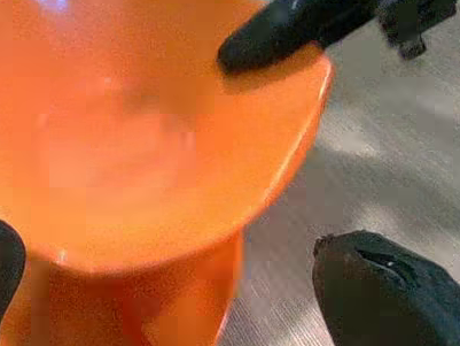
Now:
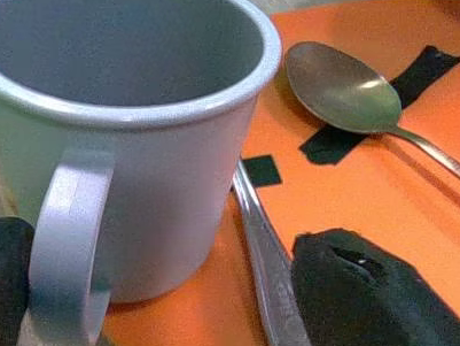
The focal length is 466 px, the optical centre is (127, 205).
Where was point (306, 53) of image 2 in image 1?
hidden
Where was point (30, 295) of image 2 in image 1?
on the gripper
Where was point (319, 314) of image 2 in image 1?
on the gripper
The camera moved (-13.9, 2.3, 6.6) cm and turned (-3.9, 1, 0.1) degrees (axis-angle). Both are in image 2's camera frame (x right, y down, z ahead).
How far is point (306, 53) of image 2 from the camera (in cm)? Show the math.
Match in image 1: hidden, so can't triangulate
Estimated depth ≈ 23.0 cm
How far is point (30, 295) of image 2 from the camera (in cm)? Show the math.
Match in image 1: it moves with the camera, so can't triangulate
Estimated depth ≈ 8.8 cm
